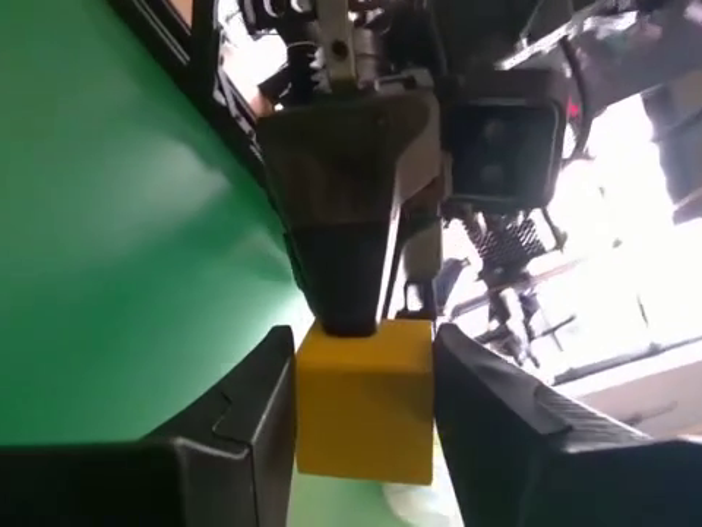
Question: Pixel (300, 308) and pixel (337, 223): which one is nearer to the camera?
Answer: Pretty sure it's pixel (337, 223).

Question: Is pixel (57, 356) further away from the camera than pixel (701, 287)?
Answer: No

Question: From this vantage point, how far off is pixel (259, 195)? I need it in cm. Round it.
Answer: Close to 47 cm.

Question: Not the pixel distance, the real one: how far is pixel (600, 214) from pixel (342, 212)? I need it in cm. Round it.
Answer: Around 371 cm, point to point.

